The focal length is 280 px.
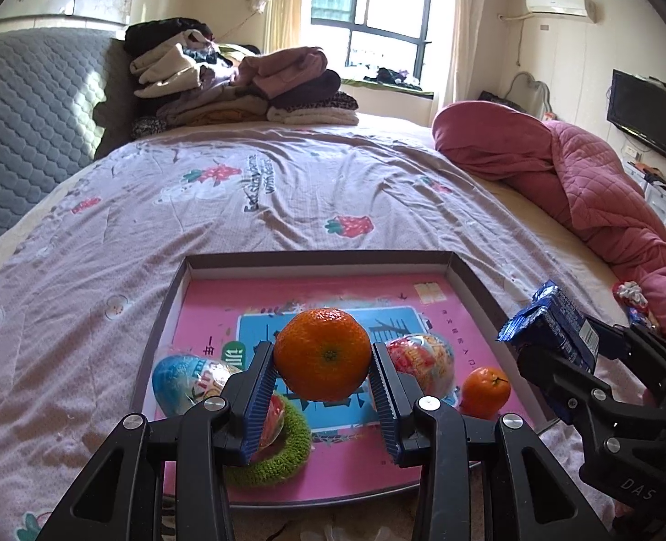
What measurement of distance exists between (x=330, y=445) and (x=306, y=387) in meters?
0.090

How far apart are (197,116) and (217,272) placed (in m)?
1.016

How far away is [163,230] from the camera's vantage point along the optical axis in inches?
13.05

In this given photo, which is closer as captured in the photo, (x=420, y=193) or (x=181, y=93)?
(x=420, y=193)

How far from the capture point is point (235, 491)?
0.123 m

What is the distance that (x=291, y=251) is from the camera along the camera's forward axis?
0.283 metres

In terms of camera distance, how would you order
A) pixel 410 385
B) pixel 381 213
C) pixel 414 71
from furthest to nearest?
1. pixel 414 71
2. pixel 381 213
3. pixel 410 385

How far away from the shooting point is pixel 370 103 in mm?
2416

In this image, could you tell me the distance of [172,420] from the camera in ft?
0.224

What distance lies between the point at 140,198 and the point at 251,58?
86.4 cm

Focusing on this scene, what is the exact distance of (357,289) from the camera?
28.5 cm

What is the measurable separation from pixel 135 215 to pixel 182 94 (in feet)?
2.854

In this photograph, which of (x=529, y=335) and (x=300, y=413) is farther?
(x=300, y=413)

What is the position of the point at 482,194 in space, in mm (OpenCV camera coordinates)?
(311, -159, 516)

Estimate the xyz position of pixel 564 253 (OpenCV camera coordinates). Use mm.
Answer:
(472, -38, 435)

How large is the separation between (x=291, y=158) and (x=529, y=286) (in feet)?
1.685

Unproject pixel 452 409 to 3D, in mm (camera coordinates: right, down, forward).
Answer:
(36, 42, 72)

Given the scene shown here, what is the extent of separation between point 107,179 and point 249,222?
16.32 inches

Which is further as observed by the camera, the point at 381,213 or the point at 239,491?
the point at 381,213

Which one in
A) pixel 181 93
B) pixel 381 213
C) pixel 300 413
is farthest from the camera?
pixel 181 93

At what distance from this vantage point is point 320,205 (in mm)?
427

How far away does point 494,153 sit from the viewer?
0.659m

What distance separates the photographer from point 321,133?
803 millimetres
